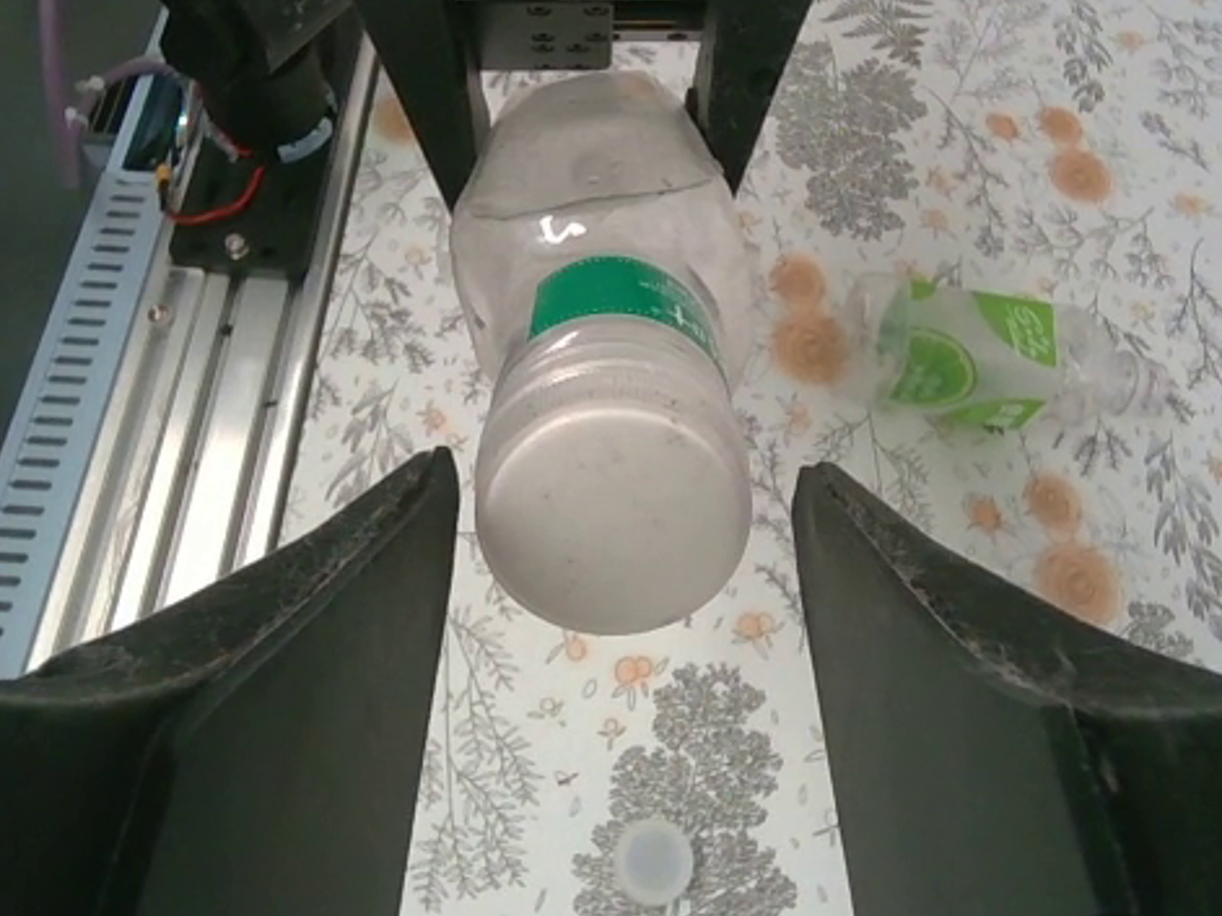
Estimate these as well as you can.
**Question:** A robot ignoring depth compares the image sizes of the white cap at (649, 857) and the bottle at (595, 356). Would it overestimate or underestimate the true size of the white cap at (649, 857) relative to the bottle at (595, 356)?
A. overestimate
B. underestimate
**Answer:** B

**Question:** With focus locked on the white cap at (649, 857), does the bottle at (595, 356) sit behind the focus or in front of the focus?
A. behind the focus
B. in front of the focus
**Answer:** B

